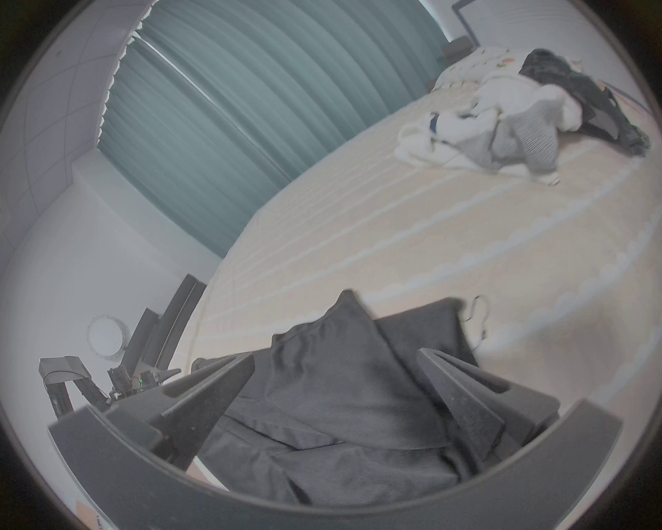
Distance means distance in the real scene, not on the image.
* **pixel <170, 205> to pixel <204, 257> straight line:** 2.7 feet.
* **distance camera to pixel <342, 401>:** 0.5 feet.
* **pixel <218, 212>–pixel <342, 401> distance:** 7.3 feet.
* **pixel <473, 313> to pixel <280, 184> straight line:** 5.7 feet.
